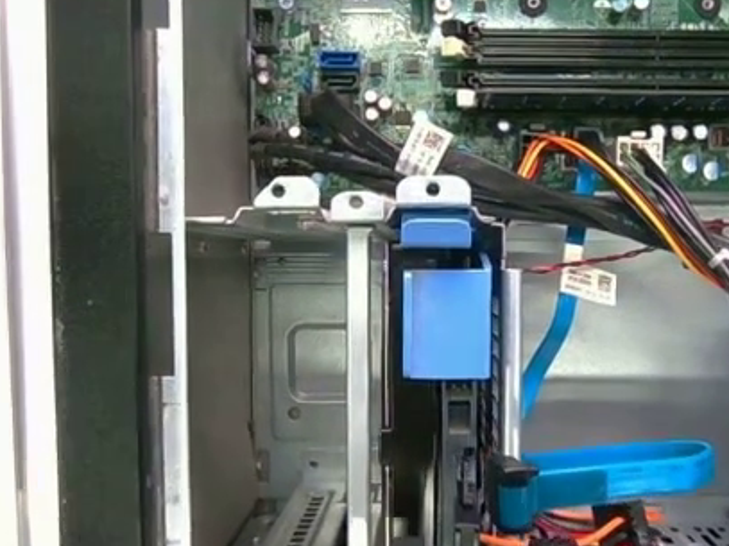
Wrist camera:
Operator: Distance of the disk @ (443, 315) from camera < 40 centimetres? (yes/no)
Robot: Yes.
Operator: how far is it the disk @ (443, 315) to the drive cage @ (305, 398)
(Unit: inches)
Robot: The distance is about 6.8 inches.
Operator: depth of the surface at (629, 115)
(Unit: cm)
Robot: Estimated at 29.2 centimetres.
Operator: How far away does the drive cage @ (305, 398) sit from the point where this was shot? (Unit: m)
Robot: The drive cage @ (305, 398) sits about 0.327 metres away.
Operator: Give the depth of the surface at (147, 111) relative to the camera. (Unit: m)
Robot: I'd estimate 0.161 metres.
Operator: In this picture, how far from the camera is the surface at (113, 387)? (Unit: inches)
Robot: Maybe 6.2 inches.
